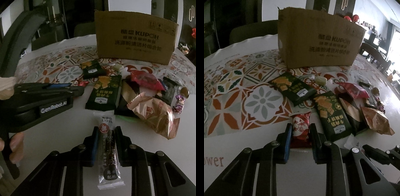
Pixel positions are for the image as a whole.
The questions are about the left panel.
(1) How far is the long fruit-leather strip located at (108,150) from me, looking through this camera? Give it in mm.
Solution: 98 mm
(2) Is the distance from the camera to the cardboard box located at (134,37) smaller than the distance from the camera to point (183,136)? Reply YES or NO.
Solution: NO
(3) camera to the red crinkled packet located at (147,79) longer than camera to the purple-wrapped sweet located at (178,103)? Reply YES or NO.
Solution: YES
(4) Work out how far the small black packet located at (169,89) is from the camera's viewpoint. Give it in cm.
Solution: 15.1 cm
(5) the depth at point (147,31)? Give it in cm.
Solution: 16.9 cm
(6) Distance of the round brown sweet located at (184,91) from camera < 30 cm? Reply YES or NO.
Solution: YES
